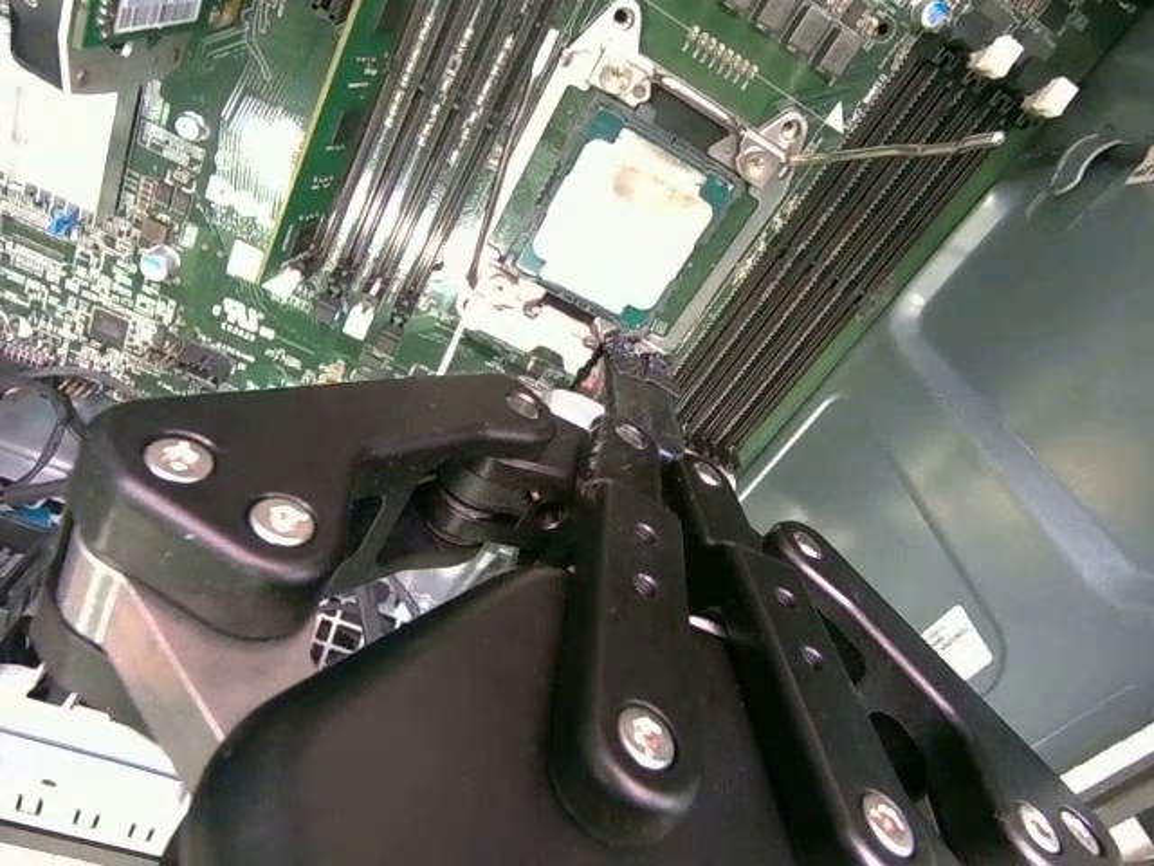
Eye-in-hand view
What's the z-distance of the thin metal lever from the camera?
[A] 20.1cm
[B] 31.3cm
[C] 48.8cm
[D] 75.9cm
[A] 20.1cm
How wide do my fingers need to spread to hold the chip?
[A] 6.8cm
[B] 4.4cm
[C] 1.9cm
[D] 2.9cm
[B] 4.4cm
What is the distance between the camera and the chip?
[A] 43.6cm
[B] 20.8cm
[B] 20.8cm
